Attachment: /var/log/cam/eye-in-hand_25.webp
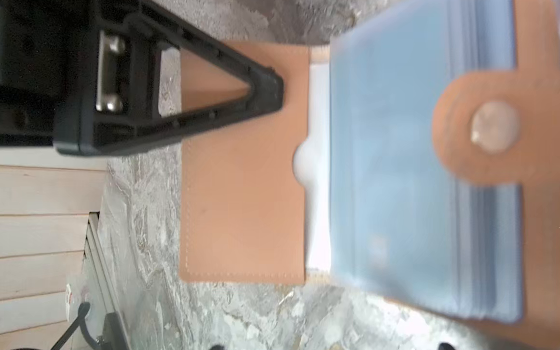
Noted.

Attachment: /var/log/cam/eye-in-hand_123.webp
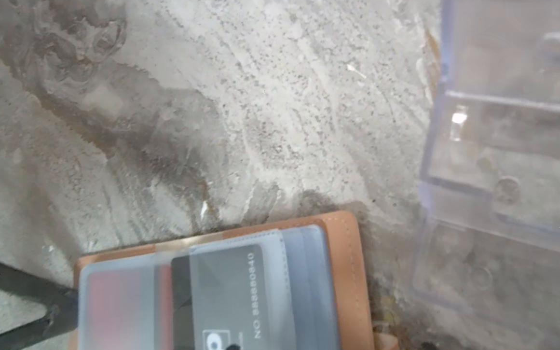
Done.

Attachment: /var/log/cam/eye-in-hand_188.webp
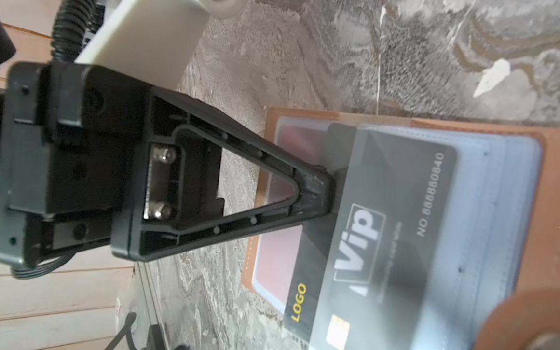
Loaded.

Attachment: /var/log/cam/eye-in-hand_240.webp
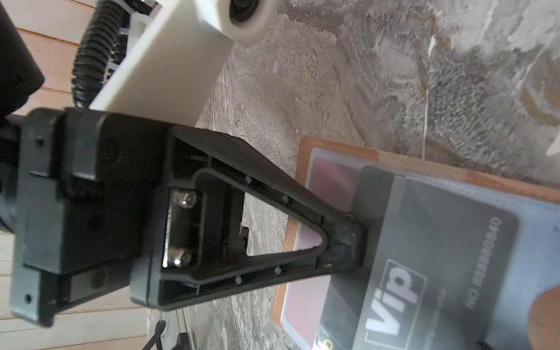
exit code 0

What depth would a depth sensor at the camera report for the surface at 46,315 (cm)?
11.5 cm
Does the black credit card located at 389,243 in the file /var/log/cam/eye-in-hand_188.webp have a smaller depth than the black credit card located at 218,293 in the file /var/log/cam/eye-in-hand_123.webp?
yes
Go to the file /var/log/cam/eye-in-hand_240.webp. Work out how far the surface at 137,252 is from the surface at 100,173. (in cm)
3.6 cm
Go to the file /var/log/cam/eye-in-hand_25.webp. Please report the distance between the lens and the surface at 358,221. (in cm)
11.7 cm
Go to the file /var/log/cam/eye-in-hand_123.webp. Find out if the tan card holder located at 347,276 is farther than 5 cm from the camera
yes
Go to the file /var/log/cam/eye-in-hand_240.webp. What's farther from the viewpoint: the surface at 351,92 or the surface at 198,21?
the surface at 351,92
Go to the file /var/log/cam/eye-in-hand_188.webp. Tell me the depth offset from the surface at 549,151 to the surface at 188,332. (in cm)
26.5 cm
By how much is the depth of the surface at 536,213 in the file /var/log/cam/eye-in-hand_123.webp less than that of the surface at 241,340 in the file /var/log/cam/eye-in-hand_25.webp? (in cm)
11.8 cm
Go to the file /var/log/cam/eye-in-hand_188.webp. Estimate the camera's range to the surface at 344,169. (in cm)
13.5 cm
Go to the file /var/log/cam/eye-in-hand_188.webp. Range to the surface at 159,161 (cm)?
13.6 cm
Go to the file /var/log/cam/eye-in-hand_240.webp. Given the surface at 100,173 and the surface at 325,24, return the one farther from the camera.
the surface at 325,24
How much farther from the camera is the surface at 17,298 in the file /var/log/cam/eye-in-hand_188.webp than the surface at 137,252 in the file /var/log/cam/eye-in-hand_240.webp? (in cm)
45.5 cm
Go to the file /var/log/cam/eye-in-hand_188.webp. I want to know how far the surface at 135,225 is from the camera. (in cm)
13.6 cm
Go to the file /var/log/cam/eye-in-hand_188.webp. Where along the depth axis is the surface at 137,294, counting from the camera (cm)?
58.0 cm
